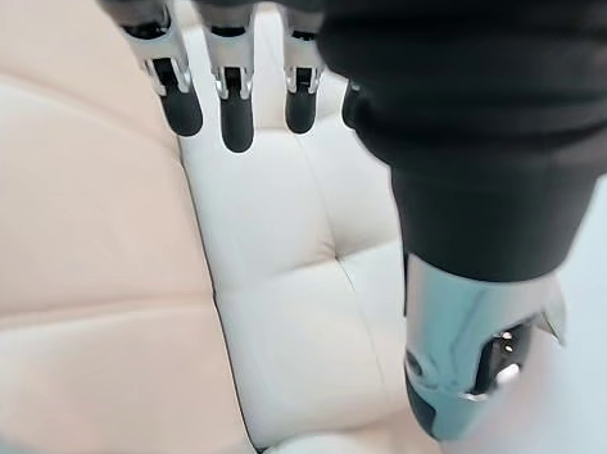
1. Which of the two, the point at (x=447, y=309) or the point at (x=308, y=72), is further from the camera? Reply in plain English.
For the point at (x=447, y=309) versus the point at (x=308, y=72), the deeper object is the point at (x=308, y=72).
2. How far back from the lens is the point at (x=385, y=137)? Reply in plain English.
Relative to the camera, the point at (x=385, y=137) sits at a depth of 6.6 centimeters.
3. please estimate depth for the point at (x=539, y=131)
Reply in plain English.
From where the picture was taken, the point at (x=539, y=131) is about 6.0 centimeters away.
